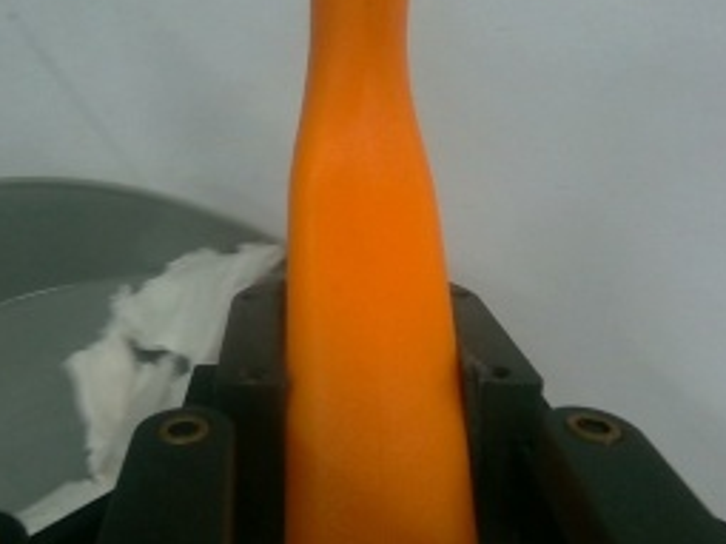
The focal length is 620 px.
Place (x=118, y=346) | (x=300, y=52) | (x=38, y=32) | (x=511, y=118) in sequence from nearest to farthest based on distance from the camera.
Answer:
(x=118, y=346) < (x=511, y=118) < (x=300, y=52) < (x=38, y=32)

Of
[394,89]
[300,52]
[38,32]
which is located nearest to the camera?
[394,89]

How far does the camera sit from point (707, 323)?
152 mm

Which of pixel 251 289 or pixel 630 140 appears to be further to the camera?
pixel 630 140

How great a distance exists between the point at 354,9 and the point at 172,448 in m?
0.075

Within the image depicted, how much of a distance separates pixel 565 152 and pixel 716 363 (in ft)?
0.218

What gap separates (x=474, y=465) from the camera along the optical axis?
0.080 meters

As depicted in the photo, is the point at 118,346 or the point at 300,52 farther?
the point at 300,52

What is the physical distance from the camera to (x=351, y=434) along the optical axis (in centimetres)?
7.7

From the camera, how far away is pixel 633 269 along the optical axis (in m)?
0.160

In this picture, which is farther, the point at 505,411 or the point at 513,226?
the point at 513,226

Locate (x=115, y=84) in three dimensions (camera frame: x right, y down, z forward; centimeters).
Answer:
(-8.8, -6.6, 21.3)

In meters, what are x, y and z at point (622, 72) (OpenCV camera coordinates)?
(0.074, -0.057, 0.190)

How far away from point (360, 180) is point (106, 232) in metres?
0.116

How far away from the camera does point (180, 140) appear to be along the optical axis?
19.7 centimetres

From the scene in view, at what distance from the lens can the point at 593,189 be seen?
0.172 m

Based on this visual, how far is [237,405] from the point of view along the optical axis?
0.076 meters

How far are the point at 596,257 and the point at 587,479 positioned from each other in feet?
0.353

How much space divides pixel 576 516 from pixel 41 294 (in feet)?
0.536

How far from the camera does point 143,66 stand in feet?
0.705

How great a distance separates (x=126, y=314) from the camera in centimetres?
16.7

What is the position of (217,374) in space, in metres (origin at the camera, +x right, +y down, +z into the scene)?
(-0.019, 0.013, 0.078)

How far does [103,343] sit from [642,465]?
0.140 metres
